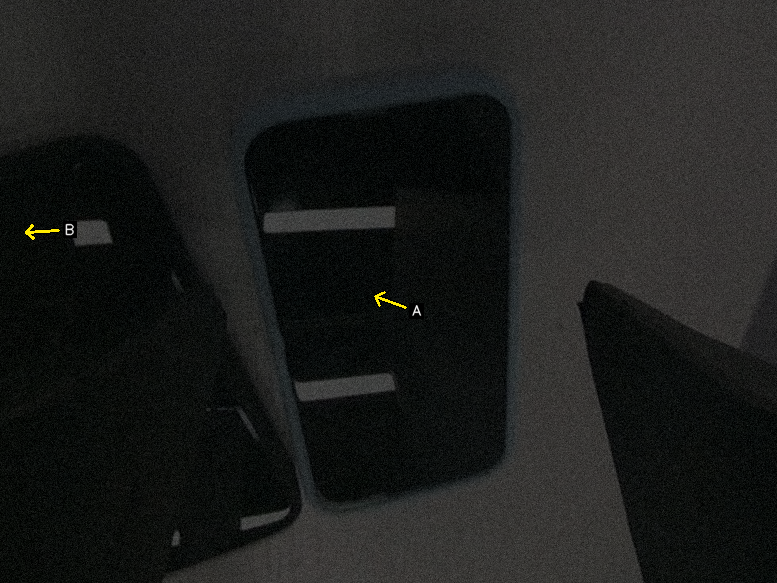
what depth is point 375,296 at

182 mm

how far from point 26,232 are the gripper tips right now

91 mm

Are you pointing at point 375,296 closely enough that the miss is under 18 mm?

no

